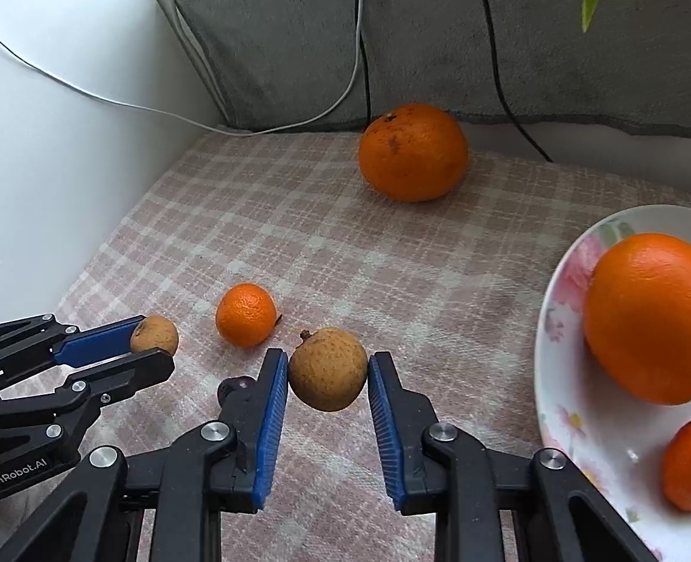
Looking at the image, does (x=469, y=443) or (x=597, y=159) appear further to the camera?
(x=597, y=159)

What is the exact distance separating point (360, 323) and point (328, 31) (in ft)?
0.80

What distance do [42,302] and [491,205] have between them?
0.45 meters

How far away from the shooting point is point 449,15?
0.20 m

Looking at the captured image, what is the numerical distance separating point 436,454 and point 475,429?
0.09m

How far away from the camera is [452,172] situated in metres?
0.22

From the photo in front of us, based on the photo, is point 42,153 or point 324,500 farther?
point 42,153

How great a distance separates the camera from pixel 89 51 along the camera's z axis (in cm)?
26.7

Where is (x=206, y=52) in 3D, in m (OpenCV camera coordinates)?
(-0.160, -0.267, 0.351)

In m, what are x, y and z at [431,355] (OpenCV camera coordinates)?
(0.043, 0.037, 0.180)

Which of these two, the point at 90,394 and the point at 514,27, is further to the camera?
the point at 514,27

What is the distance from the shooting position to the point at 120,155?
0.35 meters

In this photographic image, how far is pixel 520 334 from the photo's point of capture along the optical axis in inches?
6.80

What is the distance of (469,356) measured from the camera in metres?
0.17

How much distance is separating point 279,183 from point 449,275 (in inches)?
7.02

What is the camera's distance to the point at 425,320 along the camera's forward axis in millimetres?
194

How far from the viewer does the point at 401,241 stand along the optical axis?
0.762 feet

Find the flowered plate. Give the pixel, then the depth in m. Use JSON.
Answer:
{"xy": [616, 442], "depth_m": 0.115}
